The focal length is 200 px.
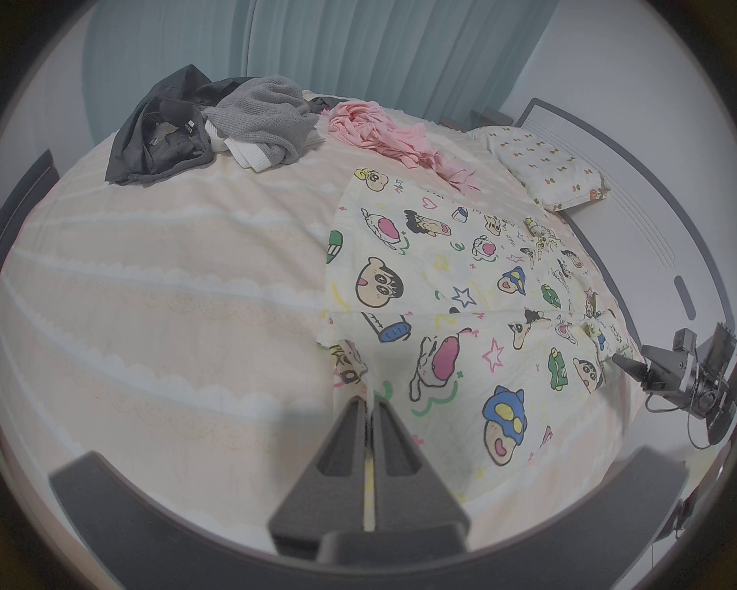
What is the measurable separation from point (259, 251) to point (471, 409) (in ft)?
0.626

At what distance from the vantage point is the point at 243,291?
131 mm

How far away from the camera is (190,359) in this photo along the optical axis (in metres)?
0.097

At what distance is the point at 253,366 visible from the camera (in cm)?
10.9

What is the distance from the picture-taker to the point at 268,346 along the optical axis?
0.118m

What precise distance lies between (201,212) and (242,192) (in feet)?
0.159

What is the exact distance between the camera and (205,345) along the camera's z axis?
10.5cm

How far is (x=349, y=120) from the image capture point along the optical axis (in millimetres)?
321

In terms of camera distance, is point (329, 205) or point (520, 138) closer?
point (329, 205)

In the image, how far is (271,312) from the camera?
0.426 feet

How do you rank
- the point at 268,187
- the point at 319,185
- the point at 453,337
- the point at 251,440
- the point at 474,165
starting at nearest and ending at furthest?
1. the point at 251,440
2. the point at 453,337
3. the point at 268,187
4. the point at 319,185
5. the point at 474,165

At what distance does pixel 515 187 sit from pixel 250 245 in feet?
2.503

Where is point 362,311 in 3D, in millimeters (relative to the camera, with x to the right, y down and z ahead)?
(-4, 11, 139)

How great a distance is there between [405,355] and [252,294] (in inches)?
4.45

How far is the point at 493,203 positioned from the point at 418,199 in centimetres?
24.0

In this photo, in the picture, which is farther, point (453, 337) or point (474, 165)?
point (474, 165)

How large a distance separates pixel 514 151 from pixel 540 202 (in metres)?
0.308

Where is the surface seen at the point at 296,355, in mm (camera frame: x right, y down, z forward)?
(-46, 39, 121)

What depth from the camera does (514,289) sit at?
0.646 feet

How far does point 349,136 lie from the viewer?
1.063 ft

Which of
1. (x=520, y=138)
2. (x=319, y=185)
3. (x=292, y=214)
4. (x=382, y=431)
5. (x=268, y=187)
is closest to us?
(x=382, y=431)

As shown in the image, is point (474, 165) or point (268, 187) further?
point (474, 165)

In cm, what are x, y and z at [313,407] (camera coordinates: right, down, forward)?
(-3.2, 6.8, 10.8)
